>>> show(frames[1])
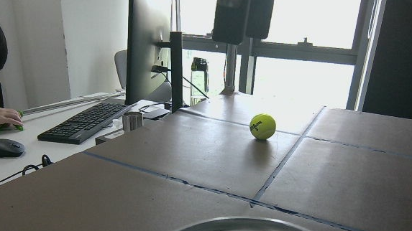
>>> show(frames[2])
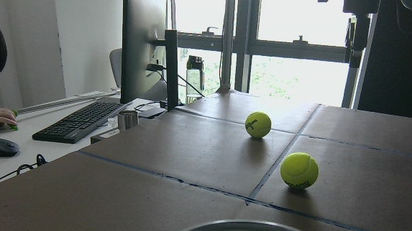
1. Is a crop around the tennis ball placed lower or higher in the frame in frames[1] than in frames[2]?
higher
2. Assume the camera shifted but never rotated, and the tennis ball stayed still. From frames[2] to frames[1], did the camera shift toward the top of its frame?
no
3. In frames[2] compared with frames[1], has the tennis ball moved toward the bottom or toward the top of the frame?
toward the bottom
